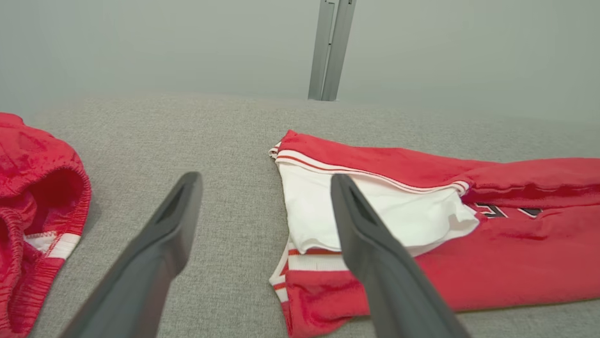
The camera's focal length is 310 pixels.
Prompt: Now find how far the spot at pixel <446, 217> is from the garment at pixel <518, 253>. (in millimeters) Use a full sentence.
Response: The spot at pixel <446, 217> lies at a distance from the garment at pixel <518, 253> of about 73 mm.

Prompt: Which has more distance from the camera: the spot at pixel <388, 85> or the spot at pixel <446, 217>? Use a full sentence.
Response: Of the spot at pixel <446, 217> and the spot at pixel <388, 85>, the more distant from the viewpoint is the spot at pixel <388, 85>.

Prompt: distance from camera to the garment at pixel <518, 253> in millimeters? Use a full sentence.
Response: The distance from the camera to the garment at pixel <518, 253> is 252 mm.

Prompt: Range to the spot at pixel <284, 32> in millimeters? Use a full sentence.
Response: The estimated depth of the spot at pixel <284, 32> from the camera is 726 mm.

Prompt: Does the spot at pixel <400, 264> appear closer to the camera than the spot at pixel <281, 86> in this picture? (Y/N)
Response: Y.

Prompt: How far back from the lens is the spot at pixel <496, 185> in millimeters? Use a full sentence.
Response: The camera is separated from the spot at pixel <496, 185> by 284 mm.

